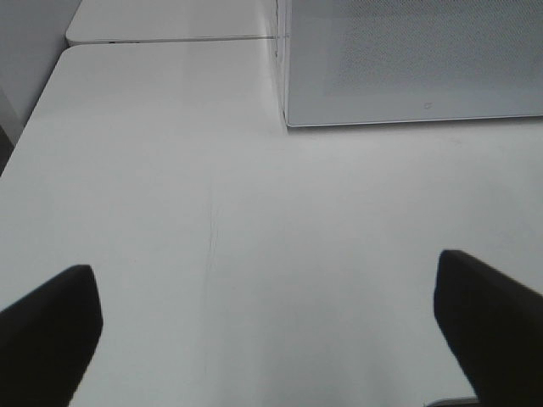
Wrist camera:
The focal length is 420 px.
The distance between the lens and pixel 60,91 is 0.651 m.
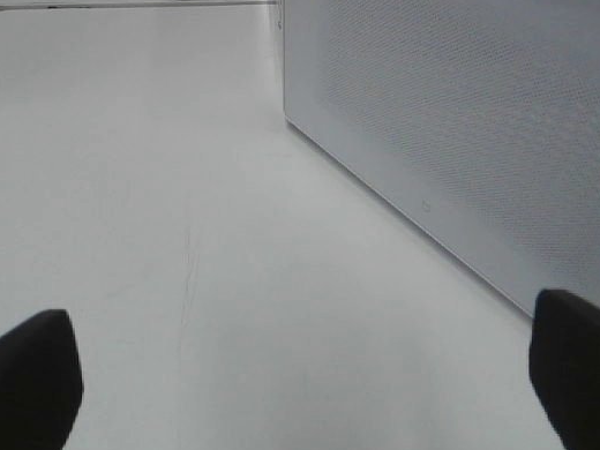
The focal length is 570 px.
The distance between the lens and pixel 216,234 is 0.479 m.
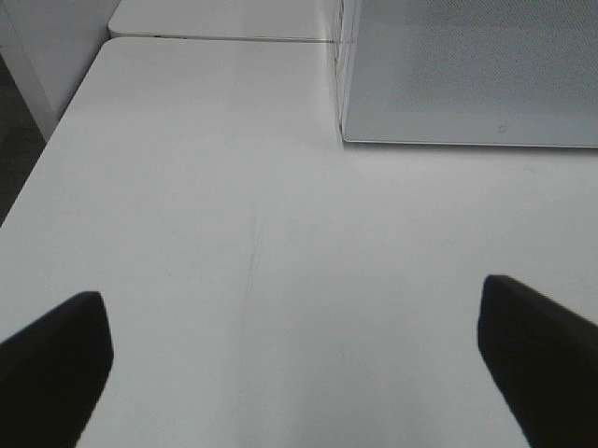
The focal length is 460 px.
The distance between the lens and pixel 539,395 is 0.097 m.
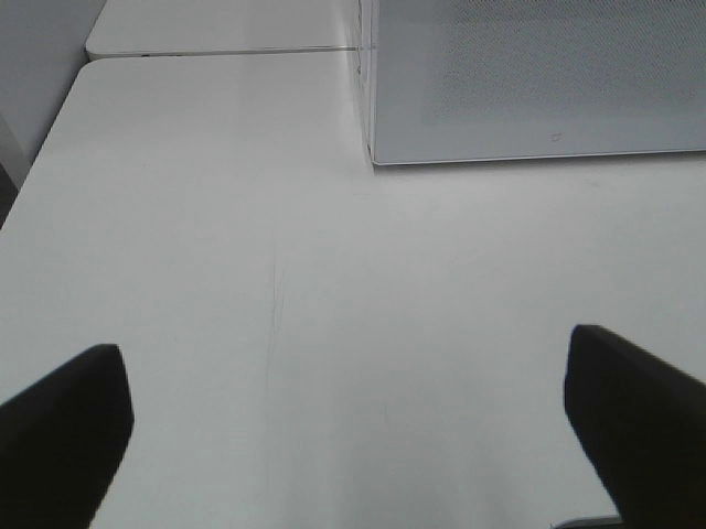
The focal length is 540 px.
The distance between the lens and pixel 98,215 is 0.534 m.
